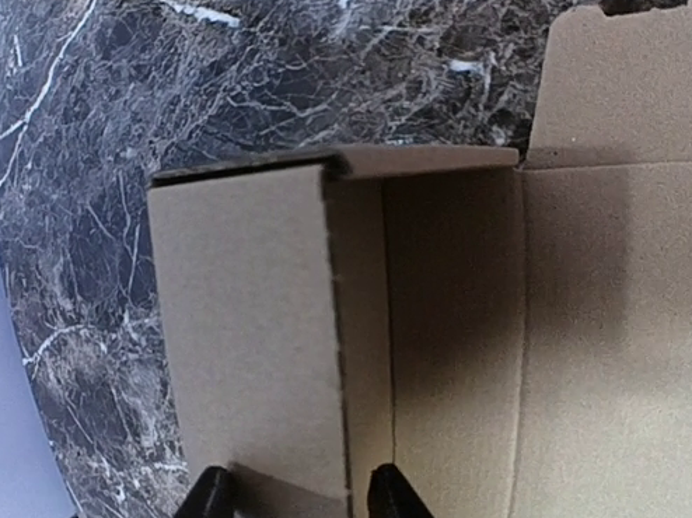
<question>How far away from the viewer does the spot at (547, 270) sit, in m?</question>
<answer>About 0.142 m</answer>
<question>does the spot at (656, 441) sit closer to the lens than the spot at (229, 354) does
Write 1 for yes and 0 for no.</question>
<answer>0</answer>
<question>From where this photo was taken, how far away is the spot at (165, 475), in m?</question>
<answer>About 0.272 m</answer>
<question>How far away does the spot at (593, 74) sit from the point where this was shot, in m?</question>
<answer>About 0.124 m</answer>
